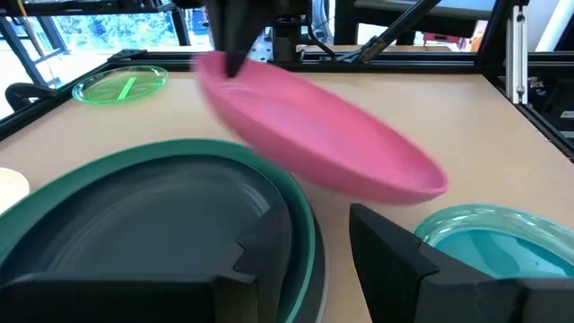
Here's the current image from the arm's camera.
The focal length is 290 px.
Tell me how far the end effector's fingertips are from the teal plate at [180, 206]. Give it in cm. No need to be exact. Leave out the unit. 19
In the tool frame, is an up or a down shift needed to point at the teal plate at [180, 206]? down
